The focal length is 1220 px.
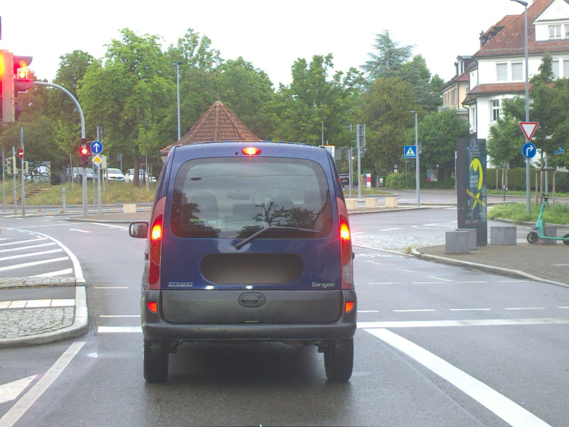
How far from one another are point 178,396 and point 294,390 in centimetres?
94

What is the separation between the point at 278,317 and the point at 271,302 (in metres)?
0.12

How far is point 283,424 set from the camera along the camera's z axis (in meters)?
7.81

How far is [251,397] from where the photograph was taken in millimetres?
8753

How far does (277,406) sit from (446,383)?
1557 mm

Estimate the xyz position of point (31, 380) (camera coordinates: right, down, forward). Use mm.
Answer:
(-1983, 1293, 9524)

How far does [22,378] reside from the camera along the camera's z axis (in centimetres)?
968

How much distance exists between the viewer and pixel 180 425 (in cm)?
779

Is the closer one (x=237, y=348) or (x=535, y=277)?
(x=237, y=348)

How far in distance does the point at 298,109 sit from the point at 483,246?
2085 inches

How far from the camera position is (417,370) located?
10170 millimetres

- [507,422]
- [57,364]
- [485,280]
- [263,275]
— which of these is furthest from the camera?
[485,280]

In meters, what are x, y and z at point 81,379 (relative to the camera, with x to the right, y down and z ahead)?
(-1.59, 1.29, 9.54)

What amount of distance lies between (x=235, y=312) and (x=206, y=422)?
863mm

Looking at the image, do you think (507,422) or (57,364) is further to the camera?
(57,364)

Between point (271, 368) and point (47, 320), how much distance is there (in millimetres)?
4518

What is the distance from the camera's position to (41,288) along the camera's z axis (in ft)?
58.5

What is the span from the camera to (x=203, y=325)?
876cm

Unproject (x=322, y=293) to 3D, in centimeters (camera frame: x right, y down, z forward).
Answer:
(27, 56, 874)

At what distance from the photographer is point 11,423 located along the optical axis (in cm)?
778

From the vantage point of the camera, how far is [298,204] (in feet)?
29.3

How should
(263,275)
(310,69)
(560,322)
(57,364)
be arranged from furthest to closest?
1. (310,69)
2. (560,322)
3. (57,364)
4. (263,275)

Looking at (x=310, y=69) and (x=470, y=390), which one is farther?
(x=310, y=69)
